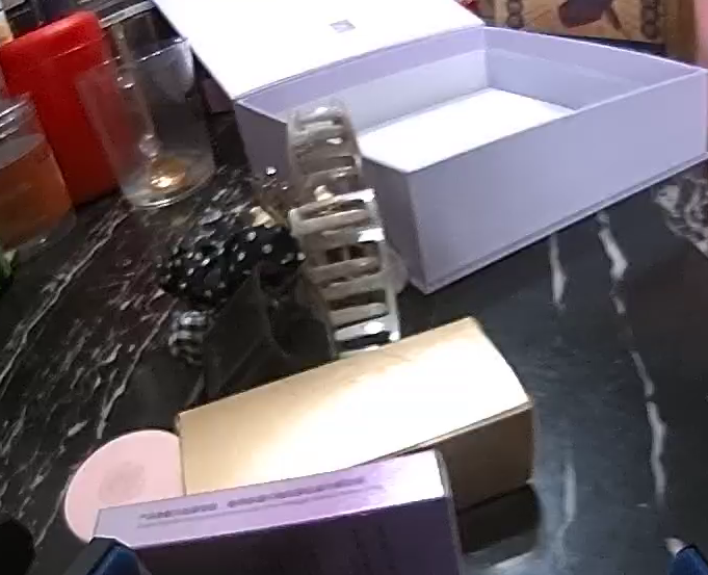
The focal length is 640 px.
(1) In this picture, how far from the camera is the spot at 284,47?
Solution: From where the picture was taken, the spot at 284,47 is about 0.471 m away.
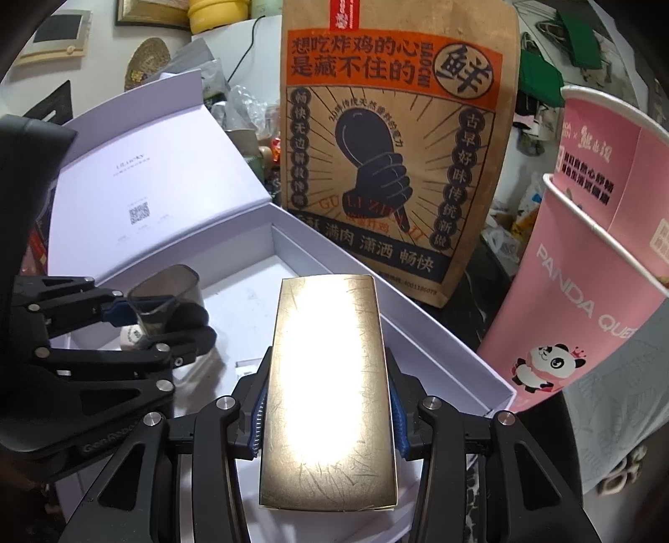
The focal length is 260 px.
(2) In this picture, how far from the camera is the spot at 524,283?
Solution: From where the picture was taken, the spot at 524,283 is about 0.095 m away.
